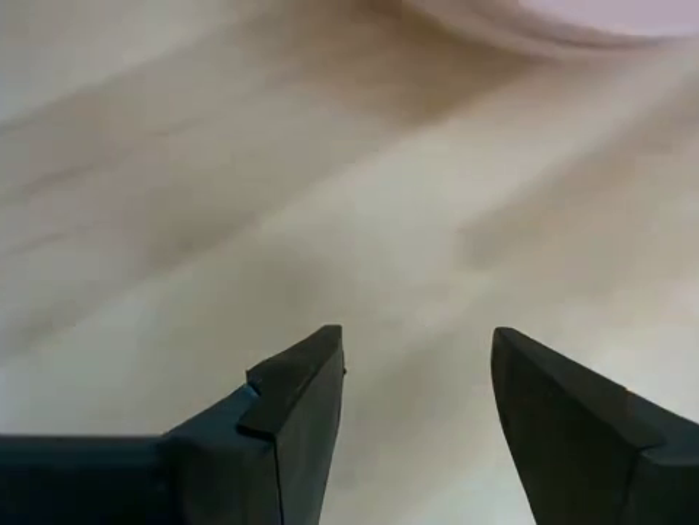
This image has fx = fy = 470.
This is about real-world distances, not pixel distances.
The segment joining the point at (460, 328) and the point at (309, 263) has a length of 2 in.
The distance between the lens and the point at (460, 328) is 6 in.
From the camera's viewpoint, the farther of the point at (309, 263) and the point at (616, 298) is the point at (616, 298).
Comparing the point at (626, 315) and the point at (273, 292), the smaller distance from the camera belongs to the point at (273, 292).
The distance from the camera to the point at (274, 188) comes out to 5 in.
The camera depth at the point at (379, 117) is 5 in.
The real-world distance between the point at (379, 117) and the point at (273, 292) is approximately 2 in.
